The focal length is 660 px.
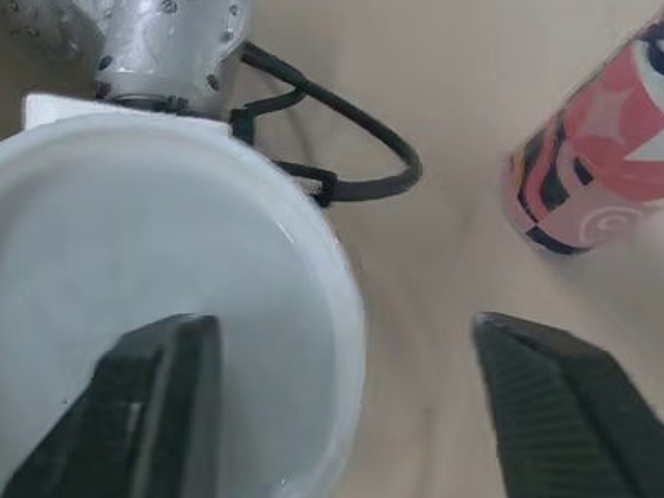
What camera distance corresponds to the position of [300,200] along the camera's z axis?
95mm

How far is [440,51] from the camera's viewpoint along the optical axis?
35.6 centimetres

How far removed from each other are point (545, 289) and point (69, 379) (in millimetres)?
262

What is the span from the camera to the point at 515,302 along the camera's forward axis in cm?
30.5

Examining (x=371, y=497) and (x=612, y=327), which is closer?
(x=371, y=497)

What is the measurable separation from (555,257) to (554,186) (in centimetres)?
4.2

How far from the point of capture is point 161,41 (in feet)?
0.729

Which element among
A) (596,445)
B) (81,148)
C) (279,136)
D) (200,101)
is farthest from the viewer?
(279,136)

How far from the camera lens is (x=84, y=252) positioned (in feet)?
0.307

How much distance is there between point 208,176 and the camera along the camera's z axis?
9.6cm

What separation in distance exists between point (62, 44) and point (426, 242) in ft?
0.571

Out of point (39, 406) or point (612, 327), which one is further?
point (612, 327)

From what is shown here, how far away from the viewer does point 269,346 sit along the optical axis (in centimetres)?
9.7

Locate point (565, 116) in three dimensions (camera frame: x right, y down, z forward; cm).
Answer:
(10.0, -5.7, 29.1)

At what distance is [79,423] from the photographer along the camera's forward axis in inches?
2.64

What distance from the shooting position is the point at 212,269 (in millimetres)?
98

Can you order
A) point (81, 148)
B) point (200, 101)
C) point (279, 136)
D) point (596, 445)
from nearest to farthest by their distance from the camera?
1. point (596, 445)
2. point (81, 148)
3. point (200, 101)
4. point (279, 136)

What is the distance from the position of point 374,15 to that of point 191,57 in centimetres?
15.5

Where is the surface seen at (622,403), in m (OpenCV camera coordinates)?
(0.031, 0.016, 0.071)

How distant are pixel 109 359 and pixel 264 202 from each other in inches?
1.25

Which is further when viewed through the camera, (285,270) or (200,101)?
(200,101)

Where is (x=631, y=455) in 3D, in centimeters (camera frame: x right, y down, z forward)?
(2.9, 2.0, 6.5)

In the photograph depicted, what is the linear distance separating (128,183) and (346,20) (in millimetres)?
271
